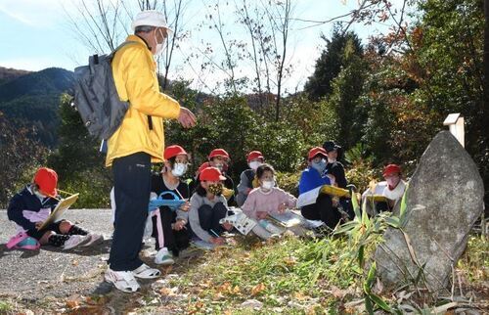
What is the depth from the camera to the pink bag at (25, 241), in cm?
587.5
